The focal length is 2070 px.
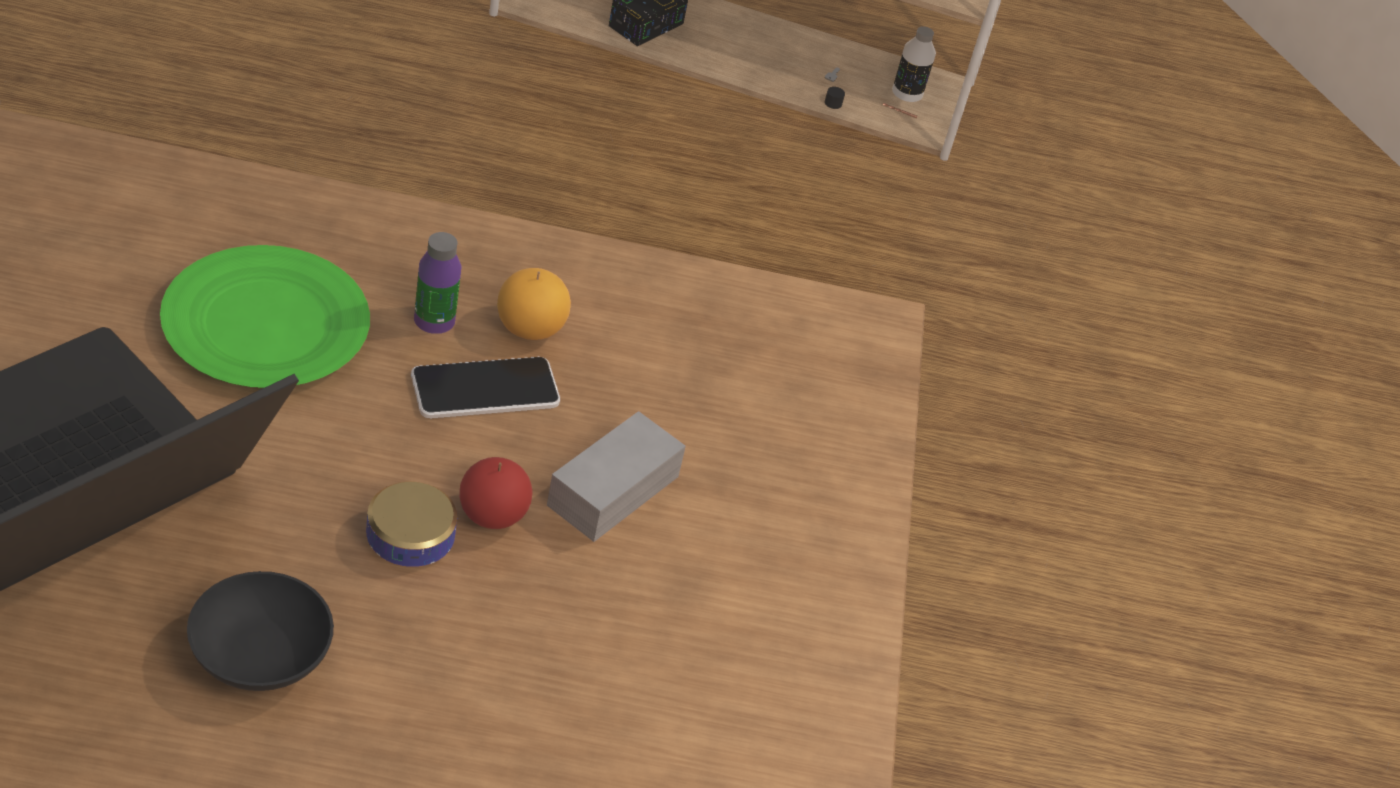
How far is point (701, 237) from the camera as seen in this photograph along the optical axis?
3.357 m

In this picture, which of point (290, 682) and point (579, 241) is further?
point (579, 241)

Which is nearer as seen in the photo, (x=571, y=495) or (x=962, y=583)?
(x=571, y=495)

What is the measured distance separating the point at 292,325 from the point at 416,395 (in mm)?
159

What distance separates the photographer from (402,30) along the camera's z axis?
3.610 m

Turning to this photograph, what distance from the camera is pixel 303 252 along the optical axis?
2222 mm

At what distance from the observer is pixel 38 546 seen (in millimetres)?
1808

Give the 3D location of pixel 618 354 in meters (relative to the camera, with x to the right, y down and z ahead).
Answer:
(-0.087, -0.042, 2.215)

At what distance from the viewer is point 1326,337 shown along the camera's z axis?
3447 millimetres

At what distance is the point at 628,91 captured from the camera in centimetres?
359.7

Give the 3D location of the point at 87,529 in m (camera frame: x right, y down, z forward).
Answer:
(-0.551, 0.122, 1.859)

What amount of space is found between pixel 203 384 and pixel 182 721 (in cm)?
41.1

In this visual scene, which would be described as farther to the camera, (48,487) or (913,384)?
(913,384)

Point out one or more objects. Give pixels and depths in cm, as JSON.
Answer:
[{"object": "can", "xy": [411, 524], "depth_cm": 195.6}, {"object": "bottle", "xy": [438, 285], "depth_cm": 214.1}]

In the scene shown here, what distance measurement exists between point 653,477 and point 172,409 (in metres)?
0.479

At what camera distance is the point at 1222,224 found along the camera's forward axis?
3.616 meters

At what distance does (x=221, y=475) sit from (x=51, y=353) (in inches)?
9.23

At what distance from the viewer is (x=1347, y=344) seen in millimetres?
3443
